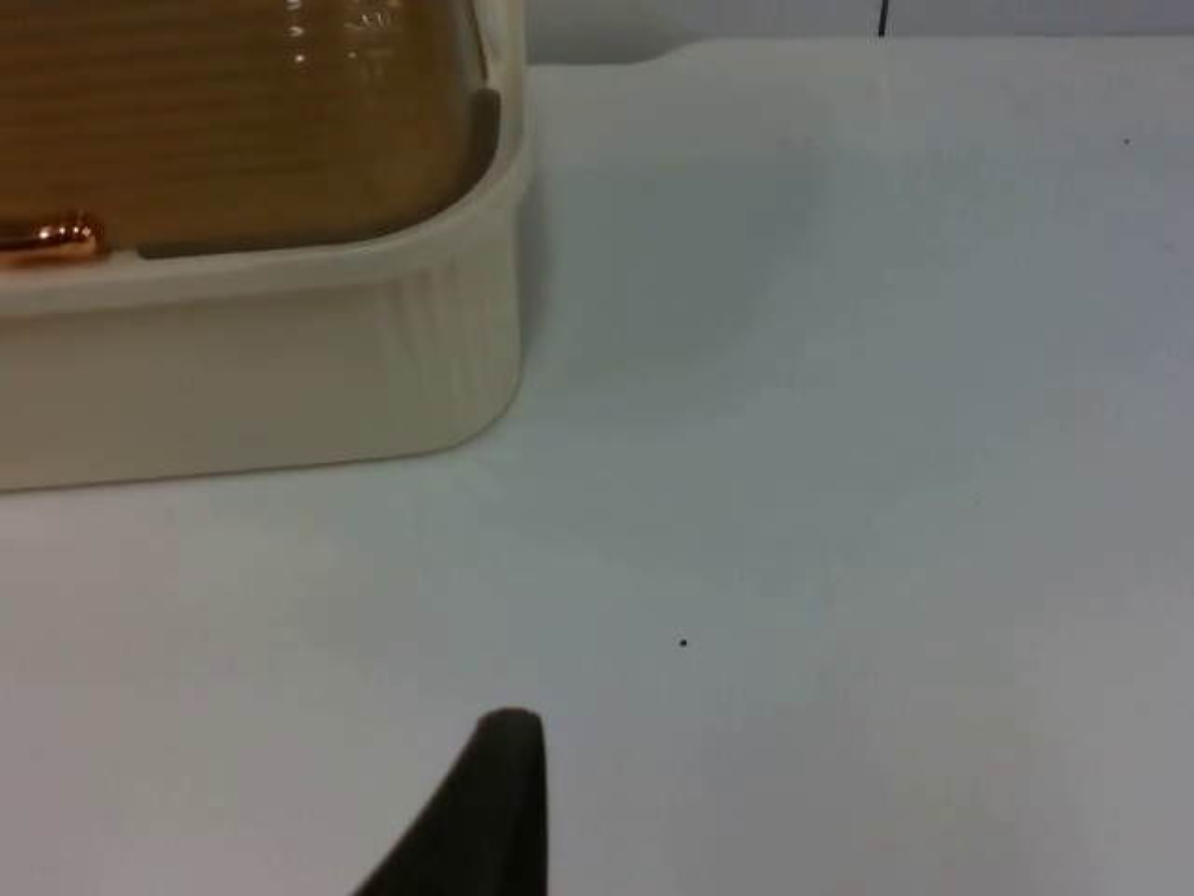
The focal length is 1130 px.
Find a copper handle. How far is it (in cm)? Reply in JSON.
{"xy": [68, 238], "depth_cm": 40.3}
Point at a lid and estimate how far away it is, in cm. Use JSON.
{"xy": [206, 126], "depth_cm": 39.5}
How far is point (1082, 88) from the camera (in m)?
0.682
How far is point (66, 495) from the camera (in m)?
0.520
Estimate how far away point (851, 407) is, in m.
0.528
